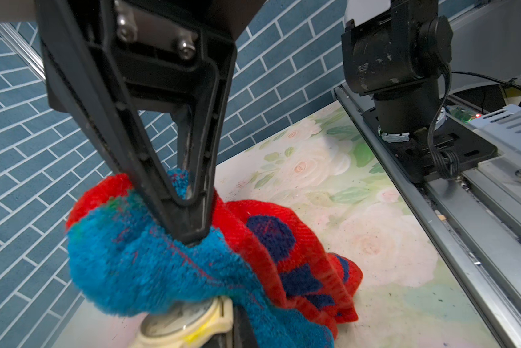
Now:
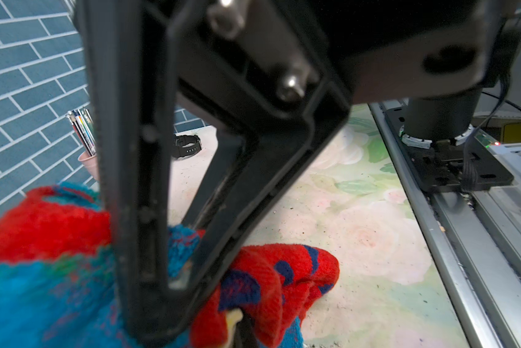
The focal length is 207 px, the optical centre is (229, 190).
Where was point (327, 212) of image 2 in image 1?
[327, 227]
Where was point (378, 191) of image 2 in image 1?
[371, 194]
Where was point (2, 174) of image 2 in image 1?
[37, 267]
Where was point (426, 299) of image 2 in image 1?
[440, 297]
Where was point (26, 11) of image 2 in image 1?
[43, 125]
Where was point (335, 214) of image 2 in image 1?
[336, 228]
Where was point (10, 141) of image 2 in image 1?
[41, 235]
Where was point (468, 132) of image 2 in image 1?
[441, 115]
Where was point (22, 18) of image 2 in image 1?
[41, 132]
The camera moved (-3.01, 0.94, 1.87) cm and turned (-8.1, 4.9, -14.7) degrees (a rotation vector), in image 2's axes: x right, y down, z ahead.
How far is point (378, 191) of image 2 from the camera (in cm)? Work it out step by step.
Match in image 1: (371, 194)
Lens distortion: small
With the camera's turn undone = (371, 194) rotated by (8.1, -4.9, 14.7) degrees = (344, 197)
Disparity in x = 344 - 378 = -34 px
Pixels from centre = 344 - 229 = 115 px
Depth = (focal length * move right - pixels from centre * move ahead) / disparity = (207 * (-3.01) - 115 * 1.87) / (-34) = (-623.07 - 215.05) / (-34) = -838.12 / (-34) = 24.7 cm
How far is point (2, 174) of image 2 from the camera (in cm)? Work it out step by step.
Match in image 1: (37, 267)
Lens distortion: small, but non-square pixels can throw off triangulation
Estimated depth ≈ 46.3 cm
